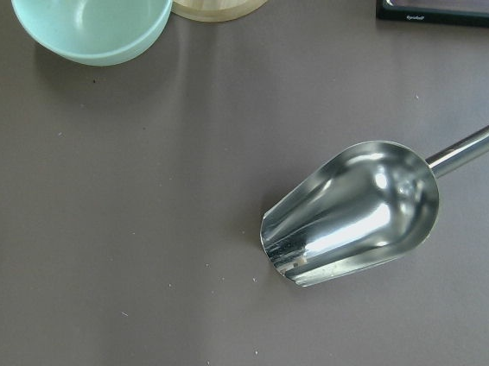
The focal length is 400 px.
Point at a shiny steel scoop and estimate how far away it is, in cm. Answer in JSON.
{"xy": [352, 211], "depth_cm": 33.3}
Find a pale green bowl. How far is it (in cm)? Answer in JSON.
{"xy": [94, 26], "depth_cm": 37.3}
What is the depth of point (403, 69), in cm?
37.2
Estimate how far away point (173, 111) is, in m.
0.370
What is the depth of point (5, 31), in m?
0.379
